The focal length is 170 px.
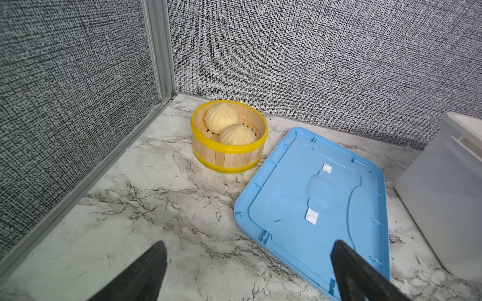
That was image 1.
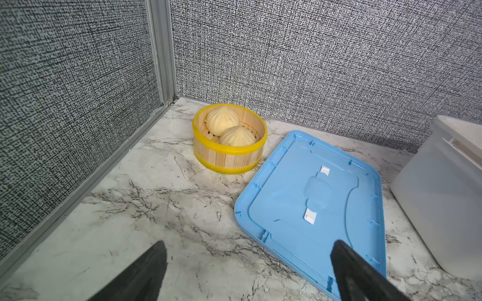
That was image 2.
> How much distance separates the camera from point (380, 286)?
6.3 centimetres
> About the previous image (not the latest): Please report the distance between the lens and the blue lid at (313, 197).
33.0 centimetres
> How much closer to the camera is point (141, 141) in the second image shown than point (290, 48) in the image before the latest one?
9.9 centimetres
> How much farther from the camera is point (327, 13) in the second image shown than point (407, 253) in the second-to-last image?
12.2 centimetres
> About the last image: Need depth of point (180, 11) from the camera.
44.1 centimetres
